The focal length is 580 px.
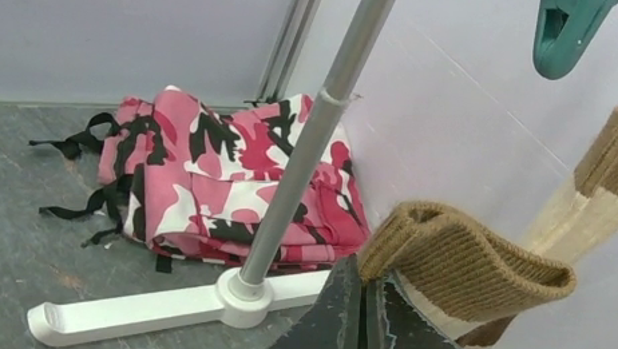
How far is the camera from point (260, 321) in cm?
57.7

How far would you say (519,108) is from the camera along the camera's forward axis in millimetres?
604

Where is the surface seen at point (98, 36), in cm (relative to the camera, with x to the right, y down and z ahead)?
(-26.9, -17.7, 78.9)

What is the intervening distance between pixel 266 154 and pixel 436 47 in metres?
0.250

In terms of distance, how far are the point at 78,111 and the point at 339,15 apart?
369 mm

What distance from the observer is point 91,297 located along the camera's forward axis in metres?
0.540

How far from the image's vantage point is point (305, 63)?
90.8 centimetres

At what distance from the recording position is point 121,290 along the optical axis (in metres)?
0.556

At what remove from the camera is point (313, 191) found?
0.719m

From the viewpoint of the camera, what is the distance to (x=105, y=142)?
68.3 cm

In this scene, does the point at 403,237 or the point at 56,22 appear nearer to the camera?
the point at 403,237

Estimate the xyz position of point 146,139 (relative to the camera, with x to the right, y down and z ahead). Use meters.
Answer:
(-0.181, -0.039, 0.681)

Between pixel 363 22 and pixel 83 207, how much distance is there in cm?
37.2

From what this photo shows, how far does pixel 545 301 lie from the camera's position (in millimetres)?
135

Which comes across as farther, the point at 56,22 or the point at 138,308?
the point at 56,22

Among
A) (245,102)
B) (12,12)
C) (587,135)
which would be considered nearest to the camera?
(587,135)

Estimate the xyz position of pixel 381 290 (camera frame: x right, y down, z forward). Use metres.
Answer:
(0.015, 0.023, 0.112)

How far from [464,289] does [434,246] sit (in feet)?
0.053

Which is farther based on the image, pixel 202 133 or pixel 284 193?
pixel 202 133

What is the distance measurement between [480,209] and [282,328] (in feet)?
0.853

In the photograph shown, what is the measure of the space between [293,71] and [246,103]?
0.313 feet

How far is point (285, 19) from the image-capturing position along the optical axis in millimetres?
903

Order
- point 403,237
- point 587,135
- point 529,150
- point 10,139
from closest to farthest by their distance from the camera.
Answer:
point 403,237, point 587,135, point 529,150, point 10,139
